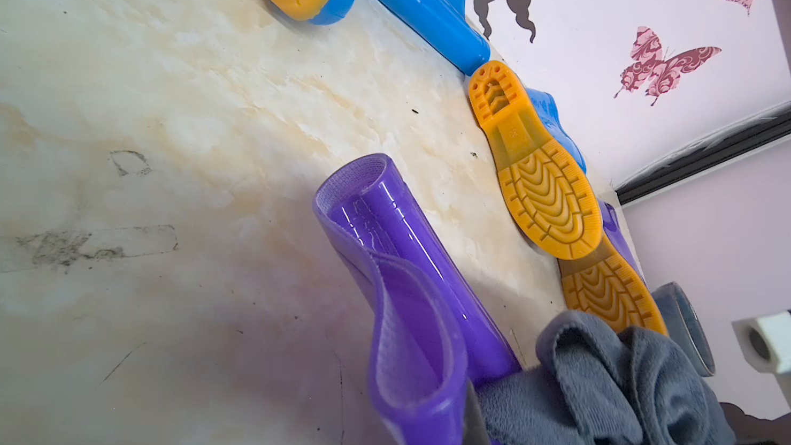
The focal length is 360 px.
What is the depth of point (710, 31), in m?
0.659
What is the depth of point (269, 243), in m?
0.189
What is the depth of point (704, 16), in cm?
63.8
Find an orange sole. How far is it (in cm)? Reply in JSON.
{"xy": [544, 182], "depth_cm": 38.9}
